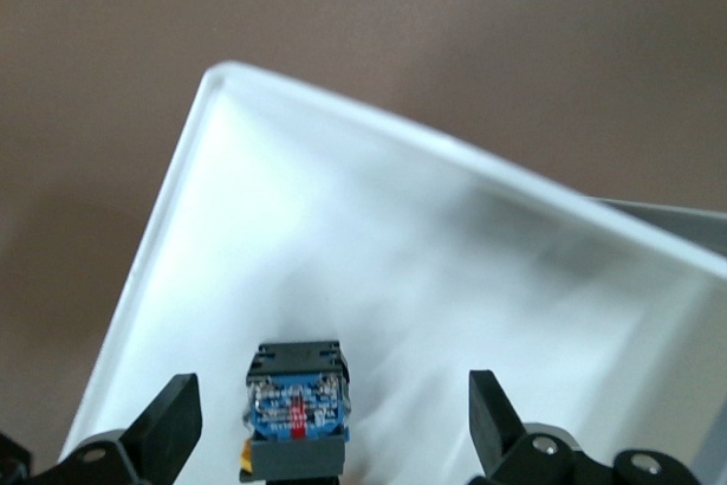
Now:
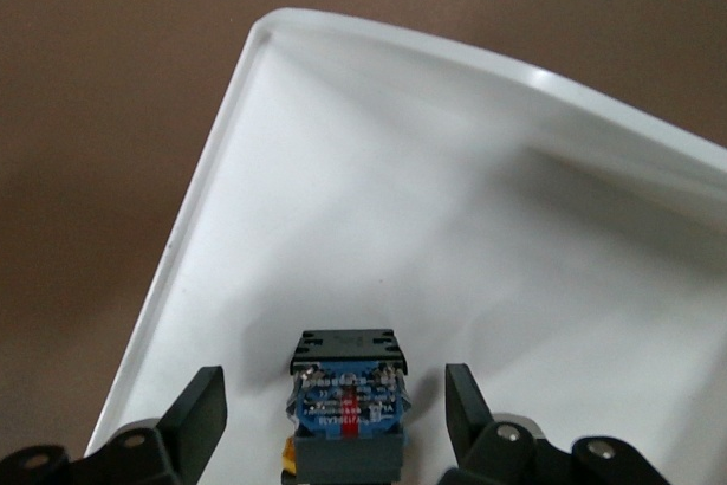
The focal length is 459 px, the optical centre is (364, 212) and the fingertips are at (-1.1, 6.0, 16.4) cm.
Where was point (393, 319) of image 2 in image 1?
[339, 332]
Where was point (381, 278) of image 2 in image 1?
[331, 297]
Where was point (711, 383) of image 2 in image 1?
[614, 374]
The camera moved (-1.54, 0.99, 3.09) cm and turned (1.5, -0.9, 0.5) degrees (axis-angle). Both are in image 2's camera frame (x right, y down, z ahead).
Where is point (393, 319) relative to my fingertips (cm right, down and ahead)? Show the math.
Match in image 1: (339, 332)
Lens distortion: small
Corrected for the turn = (339, 332) rotated by (-1.5, 0.9, -0.5) degrees = (347, 345)
Shift in x = 347 − 393 = -46 px
Pixels from centre = 347 − 364 = -17 px
Depth = (focal length × move right − pixels from centre × move ahead) / shift = (459 × (-1.54) − (-17) × 3.09) / (-46) = (-706.86 − (-52.53)) / (-46) = -654.33 / (-46) = 14.2 cm
Right of the camera = (x − centre x) × depth / focal length = (393 − 364) × 14.2 / 459 = 0.9 cm
Down from the camera = (y − centre y) × depth / focal length = (319 − 212) × 14.2 / 459 = 3.3 cm
Offset = (right, down, depth) − fingertips = (0.9, 3.3, 14.2) − (-1.1, 6.0, 16.4) = (2.0, -2.7, -2.2) cm
Between the fingers? no
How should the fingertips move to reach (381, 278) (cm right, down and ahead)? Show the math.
Match in image 1: (331, 297)
Lens distortion: small
Corrected for the turn = (331, 297) rotated by (-1.5, 0.9, -0.5) degrees = (339, 310)
Shift in x = 339 − 381 = -42 px
Pixels from centre = 339 − 364 = -25 px
Depth = (focal length × move right − pixels from centre × move ahead) / shift = (459 × (-1.54) − (-25) × 3.09) / (-42) = (-706.86 − (-77.25)) / (-42) = -629.61 / (-42) = 15.0 cm
Right of the camera = (x − centre x) × depth / focal length = (381 − 364) × 15.0 / 459 = 0.6 cm
Down from the camera = (y − centre y) × depth / focal length = (278 − 212) × 15.0 / 459 = 2.2 cm
Offset = (right, down, depth) − fingertips = (0.6, 2.2, 15.0) − (-1.1, 6.0, 16.4) = (1.7, -3.8, -1.4) cm
Between the fingers? no
